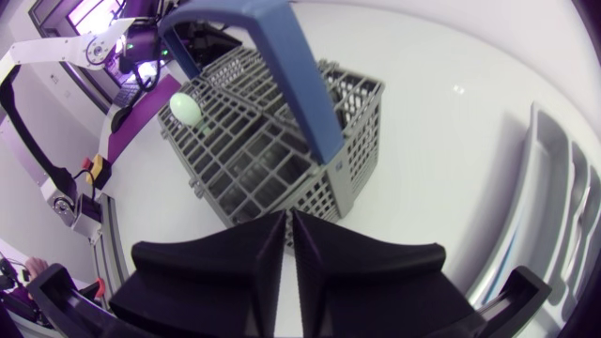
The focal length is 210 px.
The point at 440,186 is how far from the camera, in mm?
196 mm from the camera.
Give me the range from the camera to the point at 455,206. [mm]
Close to 178 mm.
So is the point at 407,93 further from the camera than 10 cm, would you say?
yes
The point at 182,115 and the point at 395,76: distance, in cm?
About 32.1 cm apart.
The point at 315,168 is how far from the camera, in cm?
Close to 11.5 cm.
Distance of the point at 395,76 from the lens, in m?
It's 0.309 m away.
